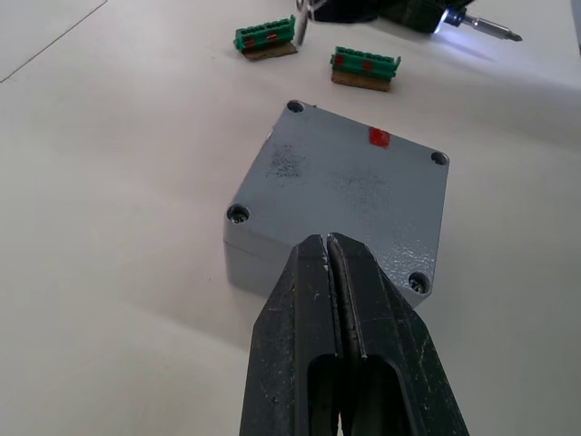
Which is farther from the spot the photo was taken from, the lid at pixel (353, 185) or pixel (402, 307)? the lid at pixel (353, 185)
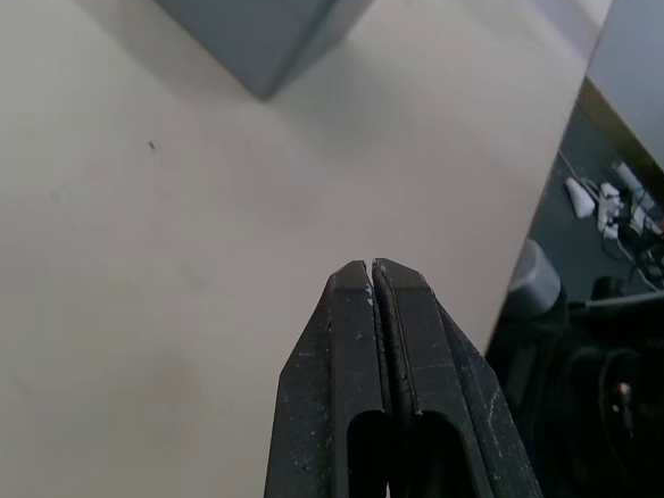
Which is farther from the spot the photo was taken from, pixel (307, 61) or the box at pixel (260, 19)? pixel (307, 61)
